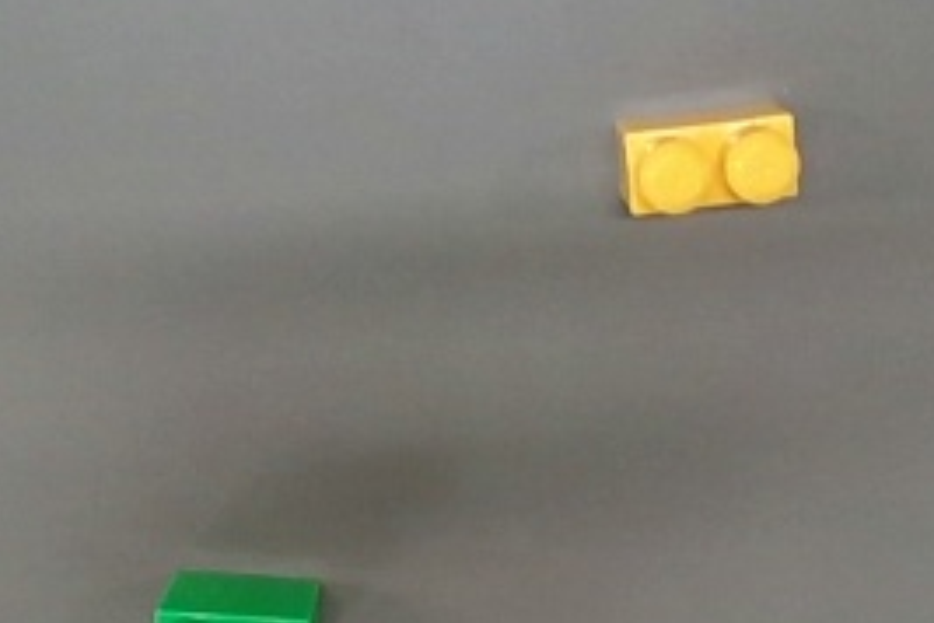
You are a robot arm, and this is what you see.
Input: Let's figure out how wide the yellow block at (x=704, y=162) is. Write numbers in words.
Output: three centimetres
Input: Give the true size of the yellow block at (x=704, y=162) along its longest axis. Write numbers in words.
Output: six centimetres
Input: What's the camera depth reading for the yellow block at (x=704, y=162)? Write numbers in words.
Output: fifty centimetres
